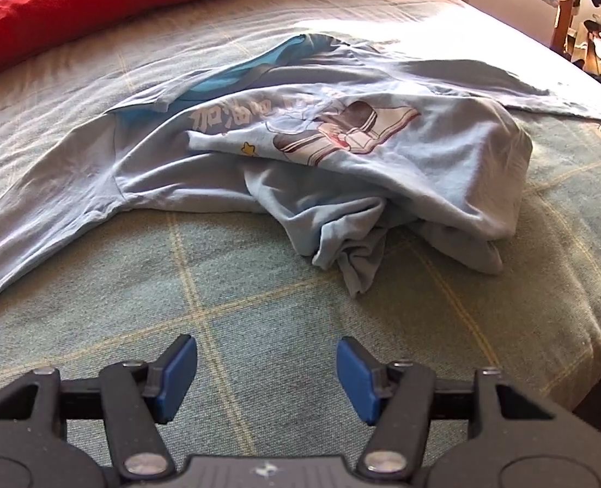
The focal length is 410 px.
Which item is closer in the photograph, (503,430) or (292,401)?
(503,430)

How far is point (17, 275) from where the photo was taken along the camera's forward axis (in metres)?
0.250

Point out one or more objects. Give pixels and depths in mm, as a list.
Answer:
- light blue long-sleeved shirt [325, 138]: 266 mm
- red duvet [107, 1]: 558 mm

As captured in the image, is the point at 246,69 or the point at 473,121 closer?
the point at 473,121

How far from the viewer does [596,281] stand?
28.0 cm

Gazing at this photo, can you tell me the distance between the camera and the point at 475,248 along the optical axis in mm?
255

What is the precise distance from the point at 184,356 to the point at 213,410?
3.89 inches

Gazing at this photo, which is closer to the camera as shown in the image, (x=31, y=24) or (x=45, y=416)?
(x=45, y=416)

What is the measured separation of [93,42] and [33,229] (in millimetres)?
459

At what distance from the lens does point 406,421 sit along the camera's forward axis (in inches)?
2.96

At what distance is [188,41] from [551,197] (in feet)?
1.706

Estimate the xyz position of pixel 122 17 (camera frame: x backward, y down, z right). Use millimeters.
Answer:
(-599, -412, -312)

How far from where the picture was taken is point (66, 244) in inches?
10.71

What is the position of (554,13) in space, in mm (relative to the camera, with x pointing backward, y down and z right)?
(-1254, -959, 1090)

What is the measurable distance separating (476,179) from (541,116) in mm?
297

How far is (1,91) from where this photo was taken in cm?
48.4

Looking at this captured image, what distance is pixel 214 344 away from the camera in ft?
0.762

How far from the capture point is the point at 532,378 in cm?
22.7
